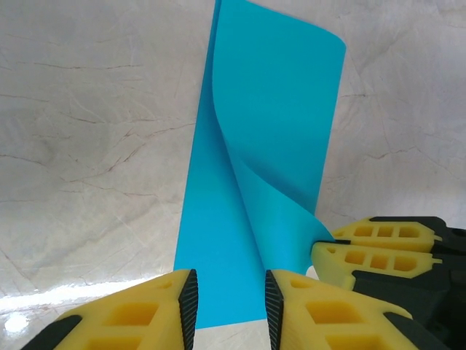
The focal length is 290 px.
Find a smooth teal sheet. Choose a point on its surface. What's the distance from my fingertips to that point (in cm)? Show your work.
Where the fingertips would meet: at (231, 284), depth: about 9.3 cm
Smooth teal sheet: at (274, 65), depth: about 17.3 cm
Forward = object depth - fingertip depth = 17.3 - 9.3 = 8.0 cm
Right of the fingertips: about 2.7 cm
Down from the fingertips: about -10.2 cm
Straight-line distance = sqrt(forward^2 + right^2 + down^2) = sqrt(8.0^2 + 2.7^2 + (-10.2)^2) = 13.2 cm
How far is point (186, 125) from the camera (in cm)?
15.3
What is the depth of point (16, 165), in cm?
12.0
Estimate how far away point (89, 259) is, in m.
0.138
